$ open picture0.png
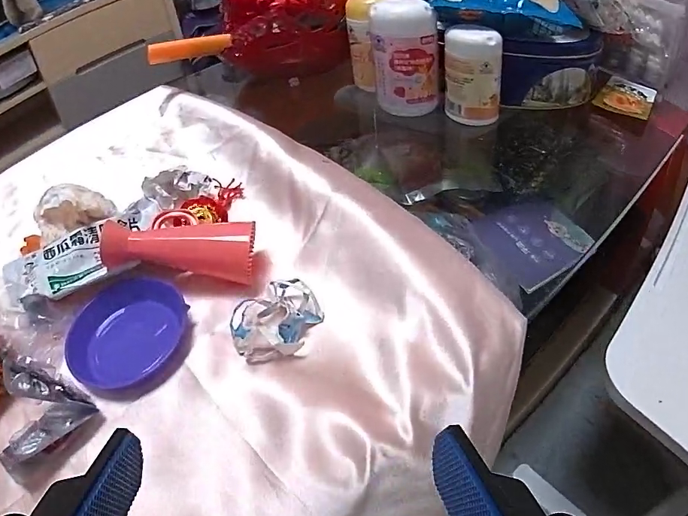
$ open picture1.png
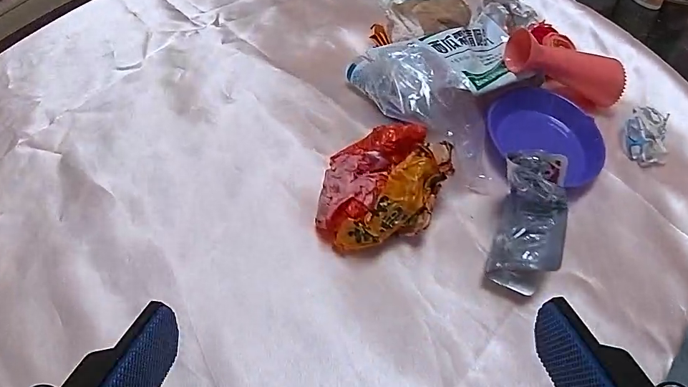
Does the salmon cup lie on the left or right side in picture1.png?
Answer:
Right.
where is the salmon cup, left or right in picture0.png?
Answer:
Left.
